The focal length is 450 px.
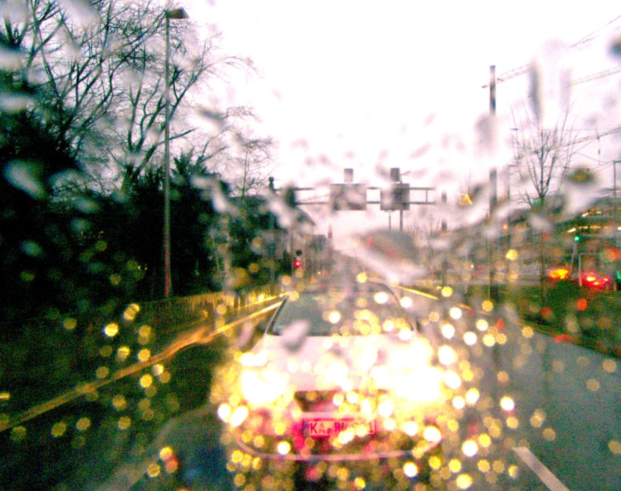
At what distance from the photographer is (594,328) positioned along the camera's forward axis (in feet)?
33.3

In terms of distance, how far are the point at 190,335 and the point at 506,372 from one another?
7914 mm

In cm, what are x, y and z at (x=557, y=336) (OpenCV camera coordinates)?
(538, 197, 913)

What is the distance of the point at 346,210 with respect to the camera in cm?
2913

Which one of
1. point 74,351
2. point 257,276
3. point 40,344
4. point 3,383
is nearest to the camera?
point 3,383

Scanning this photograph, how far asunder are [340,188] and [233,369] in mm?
22051

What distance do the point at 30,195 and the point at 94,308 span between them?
500 centimetres

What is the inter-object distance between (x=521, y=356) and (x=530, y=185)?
7.49m

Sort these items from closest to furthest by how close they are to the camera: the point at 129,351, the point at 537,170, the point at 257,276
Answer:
the point at 129,351 < the point at 537,170 < the point at 257,276

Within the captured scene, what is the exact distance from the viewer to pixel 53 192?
10.9 metres

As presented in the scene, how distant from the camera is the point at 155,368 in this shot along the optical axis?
831 cm

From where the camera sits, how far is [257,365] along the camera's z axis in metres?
8.31

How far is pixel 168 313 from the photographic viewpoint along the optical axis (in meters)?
11.4

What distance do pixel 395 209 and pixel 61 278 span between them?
22.4 m

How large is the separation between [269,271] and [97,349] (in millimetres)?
24924

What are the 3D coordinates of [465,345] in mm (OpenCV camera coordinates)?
(3362, 2147, 9216)

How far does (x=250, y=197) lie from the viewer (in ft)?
100

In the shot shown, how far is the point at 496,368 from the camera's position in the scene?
22.9 ft

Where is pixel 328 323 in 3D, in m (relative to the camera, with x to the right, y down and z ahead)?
(0.30, 1.13, 6.42)

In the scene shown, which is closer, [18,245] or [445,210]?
[18,245]

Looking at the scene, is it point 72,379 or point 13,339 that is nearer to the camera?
point 13,339

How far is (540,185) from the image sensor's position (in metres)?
13.1
